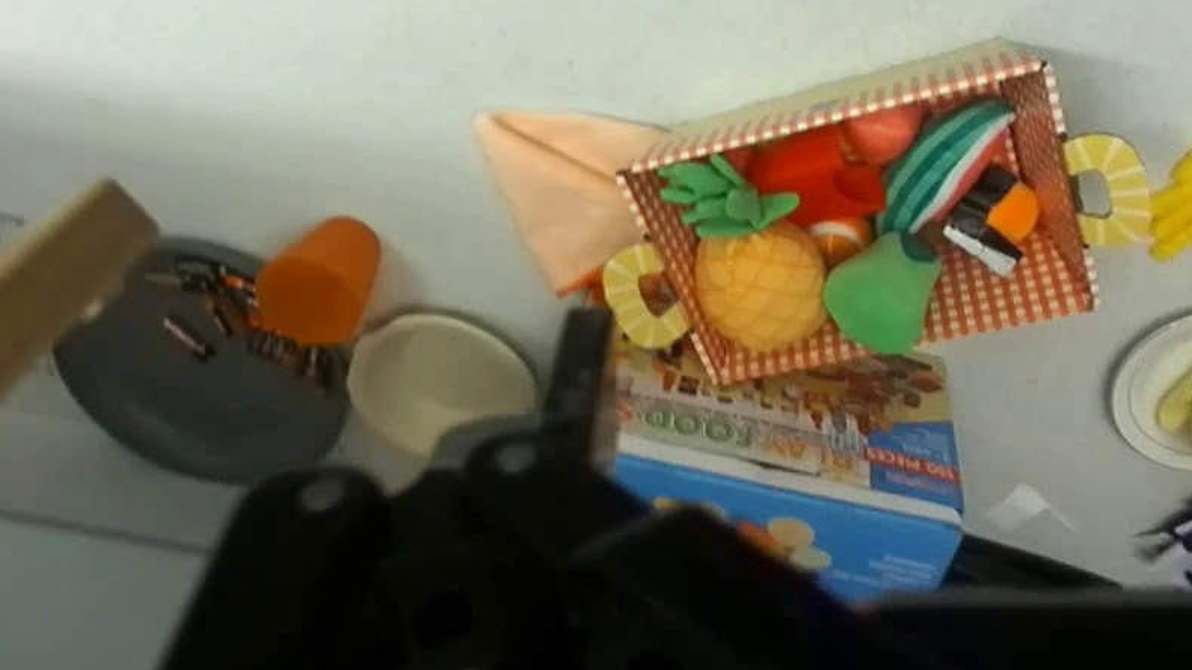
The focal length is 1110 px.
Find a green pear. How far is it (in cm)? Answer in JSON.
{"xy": [883, 290], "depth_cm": 70.5}
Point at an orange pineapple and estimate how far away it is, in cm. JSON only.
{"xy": [759, 287], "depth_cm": 71.2}
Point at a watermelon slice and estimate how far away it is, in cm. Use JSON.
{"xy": [952, 165], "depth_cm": 70.9}
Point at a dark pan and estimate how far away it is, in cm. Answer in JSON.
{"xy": [190, 403], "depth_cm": 95.6}
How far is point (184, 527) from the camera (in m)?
0.948
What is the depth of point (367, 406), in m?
0.914
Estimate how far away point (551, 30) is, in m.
0.756
